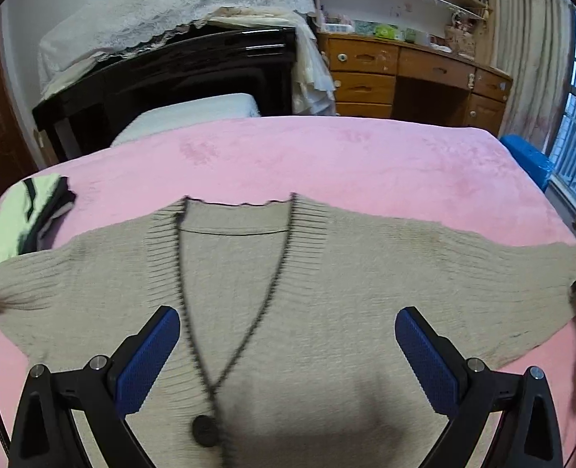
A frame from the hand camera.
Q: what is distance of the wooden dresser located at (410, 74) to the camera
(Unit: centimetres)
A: Close to 98.9 centimetres.
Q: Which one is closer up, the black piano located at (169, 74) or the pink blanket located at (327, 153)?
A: The pink blanket, it seems.
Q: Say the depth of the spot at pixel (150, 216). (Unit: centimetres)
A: Approximately 33.4 centimetres.
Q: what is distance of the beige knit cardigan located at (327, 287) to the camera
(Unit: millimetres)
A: The depth is 259 millimetres.
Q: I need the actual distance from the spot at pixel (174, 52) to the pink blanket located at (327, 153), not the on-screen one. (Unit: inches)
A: I'd say 37.6 inches.
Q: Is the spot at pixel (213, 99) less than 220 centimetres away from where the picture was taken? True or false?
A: true
